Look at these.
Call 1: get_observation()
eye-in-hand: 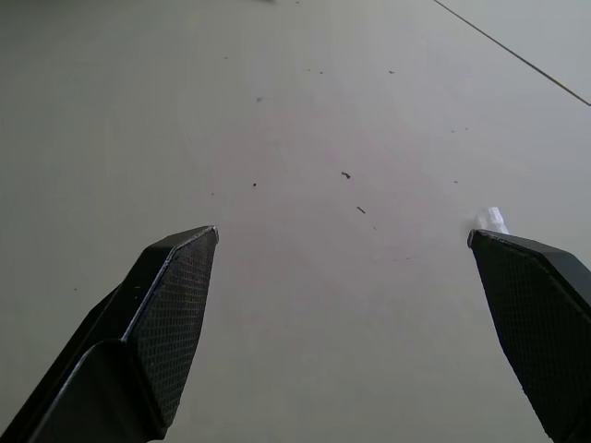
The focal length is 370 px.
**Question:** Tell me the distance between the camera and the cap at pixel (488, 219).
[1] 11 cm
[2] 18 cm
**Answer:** 2

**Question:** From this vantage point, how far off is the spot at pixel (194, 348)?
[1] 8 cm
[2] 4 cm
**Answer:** 1

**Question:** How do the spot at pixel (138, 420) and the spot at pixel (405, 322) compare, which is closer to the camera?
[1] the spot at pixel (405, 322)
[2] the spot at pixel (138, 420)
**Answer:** 2

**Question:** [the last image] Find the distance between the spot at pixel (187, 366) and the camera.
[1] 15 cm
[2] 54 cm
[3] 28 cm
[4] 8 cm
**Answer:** 4

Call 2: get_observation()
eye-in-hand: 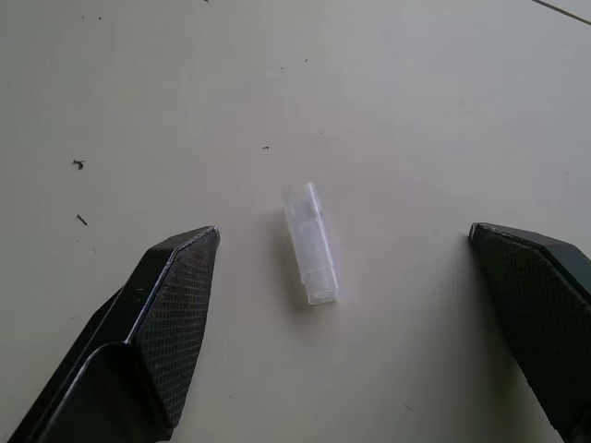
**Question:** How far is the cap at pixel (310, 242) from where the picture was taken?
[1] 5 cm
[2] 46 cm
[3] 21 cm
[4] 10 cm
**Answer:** 4

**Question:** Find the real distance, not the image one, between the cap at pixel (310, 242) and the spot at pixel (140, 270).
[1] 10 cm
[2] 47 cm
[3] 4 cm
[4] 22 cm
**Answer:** 3

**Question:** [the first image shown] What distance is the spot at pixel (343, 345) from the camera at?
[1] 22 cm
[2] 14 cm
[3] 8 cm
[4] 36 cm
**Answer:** 2

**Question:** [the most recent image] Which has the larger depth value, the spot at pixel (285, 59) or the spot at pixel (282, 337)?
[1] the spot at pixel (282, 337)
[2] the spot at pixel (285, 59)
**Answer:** 2

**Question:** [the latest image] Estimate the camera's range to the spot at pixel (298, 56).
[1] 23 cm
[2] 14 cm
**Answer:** 2

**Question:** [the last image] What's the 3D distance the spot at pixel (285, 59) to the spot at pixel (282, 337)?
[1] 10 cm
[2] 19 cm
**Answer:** 1

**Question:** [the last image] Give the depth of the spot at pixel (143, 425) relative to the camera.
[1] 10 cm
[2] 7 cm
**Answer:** 2

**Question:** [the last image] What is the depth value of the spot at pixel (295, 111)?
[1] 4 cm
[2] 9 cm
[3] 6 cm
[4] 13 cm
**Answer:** 4

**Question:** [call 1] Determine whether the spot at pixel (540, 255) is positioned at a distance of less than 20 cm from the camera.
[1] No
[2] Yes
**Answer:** 2

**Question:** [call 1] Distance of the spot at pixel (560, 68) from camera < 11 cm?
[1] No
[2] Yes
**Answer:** 1

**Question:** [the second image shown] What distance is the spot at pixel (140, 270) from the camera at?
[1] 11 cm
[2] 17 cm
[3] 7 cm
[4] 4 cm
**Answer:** 3

